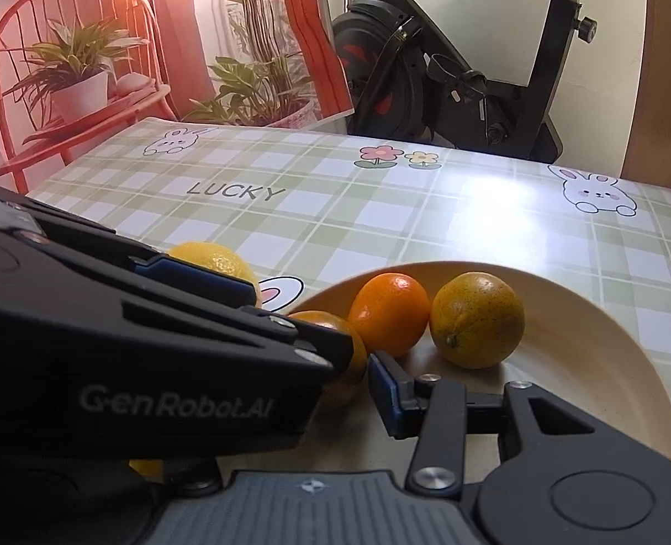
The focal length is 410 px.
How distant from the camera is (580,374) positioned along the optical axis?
163 mm

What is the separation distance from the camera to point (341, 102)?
114.6cm

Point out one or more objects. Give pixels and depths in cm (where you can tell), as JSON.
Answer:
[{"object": "small orange", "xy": [357, 364]}, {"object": "beige plate", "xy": [592, 336], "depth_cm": 16.5}, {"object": "printed backdrop", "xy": [95, 60], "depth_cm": 68.8}]

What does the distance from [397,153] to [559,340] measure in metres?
0.245

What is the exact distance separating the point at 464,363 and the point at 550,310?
0.176 ft

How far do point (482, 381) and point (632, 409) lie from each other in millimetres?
73

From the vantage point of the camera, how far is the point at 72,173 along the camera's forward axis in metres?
0.429

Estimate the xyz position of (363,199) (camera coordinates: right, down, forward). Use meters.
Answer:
(0.022, -0.056, 0.311)

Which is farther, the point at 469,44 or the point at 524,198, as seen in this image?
the point at 469,44

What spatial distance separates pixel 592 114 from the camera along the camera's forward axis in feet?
3.040

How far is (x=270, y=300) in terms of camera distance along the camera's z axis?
0.769ft

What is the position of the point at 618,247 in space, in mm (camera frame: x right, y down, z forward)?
(198, -16, 239)

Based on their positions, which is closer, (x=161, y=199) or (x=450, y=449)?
(x=450, y=449)

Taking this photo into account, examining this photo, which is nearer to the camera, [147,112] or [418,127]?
[147,112]

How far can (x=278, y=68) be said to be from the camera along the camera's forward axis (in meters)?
1.018

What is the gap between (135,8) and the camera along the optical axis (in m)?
0.688

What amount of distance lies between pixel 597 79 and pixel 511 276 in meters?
1.058

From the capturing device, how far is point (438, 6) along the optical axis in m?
1.121
